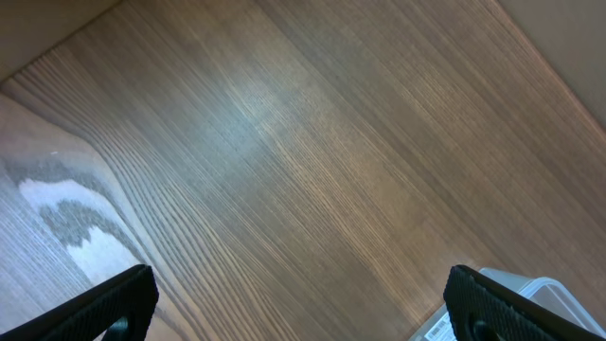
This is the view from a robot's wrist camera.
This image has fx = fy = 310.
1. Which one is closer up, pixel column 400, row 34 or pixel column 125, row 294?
Pixel column 125, row 294
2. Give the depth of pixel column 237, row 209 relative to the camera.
About 384 mm
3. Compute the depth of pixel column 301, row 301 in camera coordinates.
About 381 mm
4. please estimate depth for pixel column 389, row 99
About 412 mm
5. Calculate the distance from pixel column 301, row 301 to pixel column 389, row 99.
About 285 mm
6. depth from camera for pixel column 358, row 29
About 417 mm
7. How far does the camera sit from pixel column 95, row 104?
About 382 mm
